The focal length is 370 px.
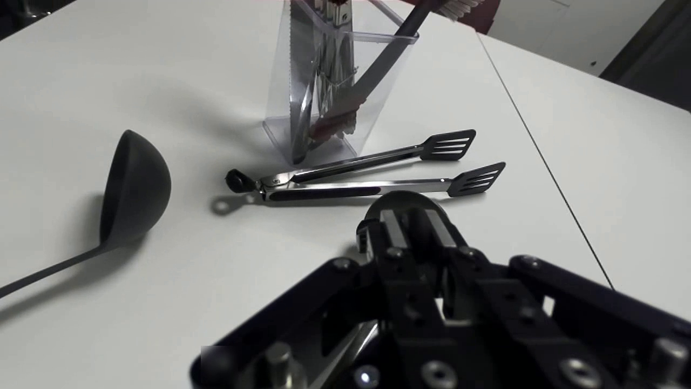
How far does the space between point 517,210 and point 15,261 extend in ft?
1.689

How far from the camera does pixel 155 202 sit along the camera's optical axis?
26.3 centimetres

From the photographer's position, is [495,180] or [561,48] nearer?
[495,180]

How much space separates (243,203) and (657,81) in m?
2.315

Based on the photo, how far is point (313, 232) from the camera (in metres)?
0.355

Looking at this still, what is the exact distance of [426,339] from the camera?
0.081 m

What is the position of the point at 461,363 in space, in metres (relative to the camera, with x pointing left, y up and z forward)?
(-0.024, -0.034, 0.074)

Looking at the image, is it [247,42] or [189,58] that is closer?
[189,58]

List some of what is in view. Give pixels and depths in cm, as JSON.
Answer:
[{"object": "black ladle", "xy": [142, 186], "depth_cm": 24.6}]

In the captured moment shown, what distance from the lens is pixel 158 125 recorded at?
394mm

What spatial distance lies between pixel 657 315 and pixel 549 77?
1.007 m

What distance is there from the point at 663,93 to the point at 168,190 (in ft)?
7.707

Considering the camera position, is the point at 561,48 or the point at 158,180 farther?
the point at 561,48

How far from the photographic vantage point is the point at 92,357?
23.1cm

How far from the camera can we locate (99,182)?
323 millimetres

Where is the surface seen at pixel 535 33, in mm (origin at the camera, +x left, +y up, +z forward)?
(-961, 788, 1813)

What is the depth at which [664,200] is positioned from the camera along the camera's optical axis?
25.46 inches

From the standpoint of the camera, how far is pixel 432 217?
0.162 meters
